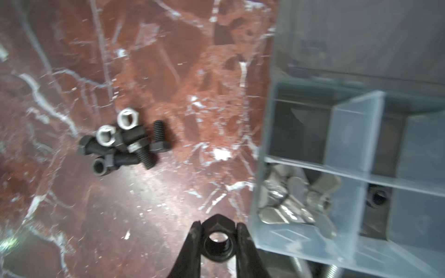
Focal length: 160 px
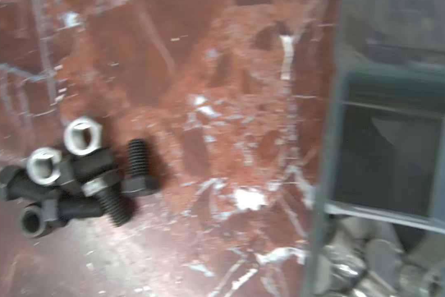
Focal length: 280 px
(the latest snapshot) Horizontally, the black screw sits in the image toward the left.
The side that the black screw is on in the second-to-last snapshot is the left.
